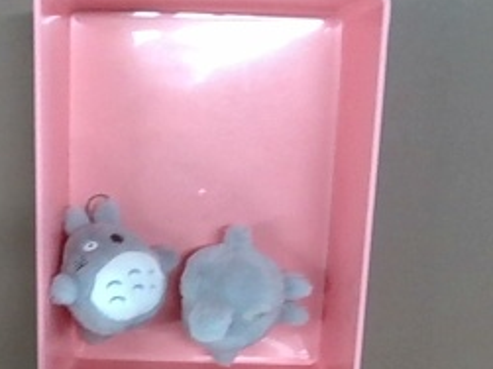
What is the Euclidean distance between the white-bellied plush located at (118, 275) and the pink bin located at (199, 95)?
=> 16.5 cm
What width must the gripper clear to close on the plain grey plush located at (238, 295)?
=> 8.9 cm
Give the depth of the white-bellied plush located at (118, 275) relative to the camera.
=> 58.9 cm
